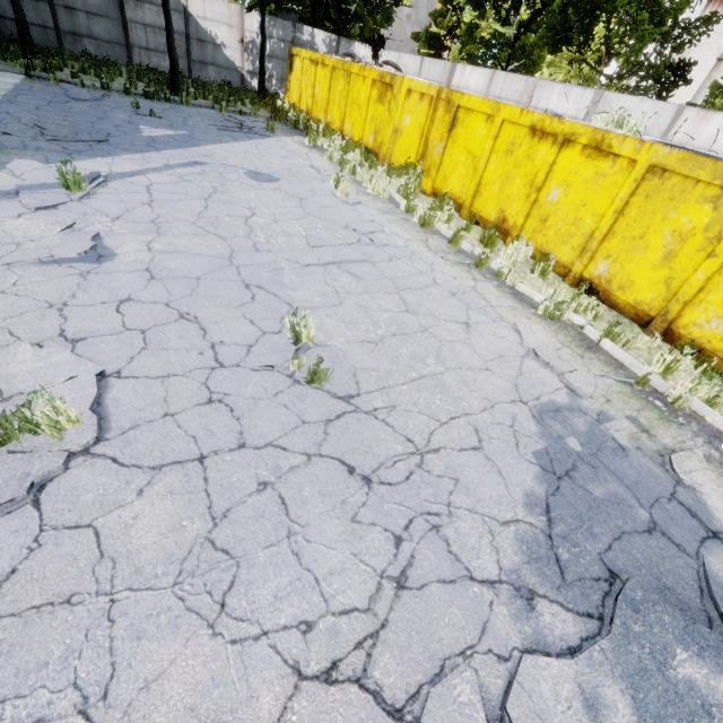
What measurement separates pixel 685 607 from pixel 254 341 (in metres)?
4.42

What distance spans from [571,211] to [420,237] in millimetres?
3056

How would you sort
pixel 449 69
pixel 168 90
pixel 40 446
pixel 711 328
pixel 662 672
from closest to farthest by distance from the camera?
pixel 662 672 < pixel 40 446 < pixel 711 328 < pixel 168 90 < pixel 449 69

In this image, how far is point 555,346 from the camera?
5.47 m

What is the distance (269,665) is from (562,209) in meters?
8.75

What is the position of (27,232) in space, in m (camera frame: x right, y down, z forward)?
(-4.43, -1.72, 4.80)

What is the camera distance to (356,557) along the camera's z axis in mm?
2521

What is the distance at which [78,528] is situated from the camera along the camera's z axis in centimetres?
230

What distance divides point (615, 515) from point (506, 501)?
3.45 feet

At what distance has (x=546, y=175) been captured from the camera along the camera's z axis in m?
7.71

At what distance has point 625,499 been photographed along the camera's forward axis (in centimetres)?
344

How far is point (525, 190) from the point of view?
821 centimetres

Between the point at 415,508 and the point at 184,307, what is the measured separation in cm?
341

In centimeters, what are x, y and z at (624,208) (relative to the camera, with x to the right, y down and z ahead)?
(477, -278, 657)

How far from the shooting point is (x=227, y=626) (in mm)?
2082

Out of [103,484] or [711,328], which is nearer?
[103,484]

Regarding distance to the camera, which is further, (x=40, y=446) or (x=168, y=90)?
(x=168, y=90)

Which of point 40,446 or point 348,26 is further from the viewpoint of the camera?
point 348,26

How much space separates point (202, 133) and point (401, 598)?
43.8 ft

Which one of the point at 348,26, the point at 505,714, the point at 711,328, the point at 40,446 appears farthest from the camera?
the point at 348,26

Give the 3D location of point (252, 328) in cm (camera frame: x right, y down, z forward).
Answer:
(-128, -39, 423)

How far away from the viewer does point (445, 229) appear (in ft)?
27.6

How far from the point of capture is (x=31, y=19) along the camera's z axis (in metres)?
16.9
